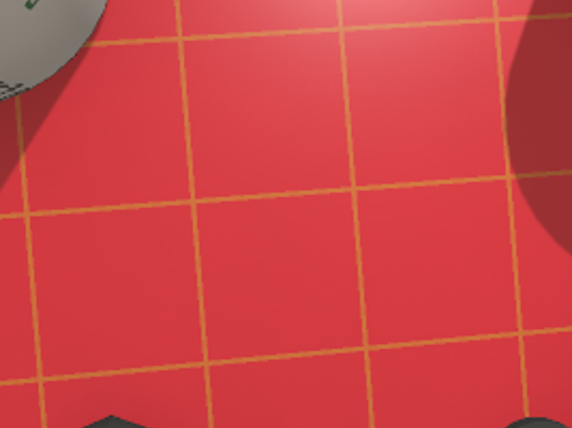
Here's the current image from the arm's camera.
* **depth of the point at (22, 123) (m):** 0.130
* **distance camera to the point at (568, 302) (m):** 0.144
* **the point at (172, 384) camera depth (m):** 0.134
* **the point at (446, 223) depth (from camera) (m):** 0.141
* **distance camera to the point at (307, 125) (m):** 0.137
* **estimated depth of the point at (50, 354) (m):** 0.131
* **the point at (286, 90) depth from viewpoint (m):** 0.137
